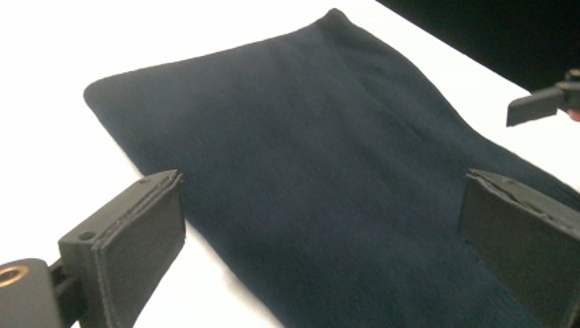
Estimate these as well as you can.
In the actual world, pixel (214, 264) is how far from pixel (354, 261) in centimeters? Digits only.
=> 7.3
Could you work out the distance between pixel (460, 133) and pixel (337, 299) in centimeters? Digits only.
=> 18.6
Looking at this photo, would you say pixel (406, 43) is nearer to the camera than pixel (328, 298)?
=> no
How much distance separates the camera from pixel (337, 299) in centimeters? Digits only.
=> 13.3
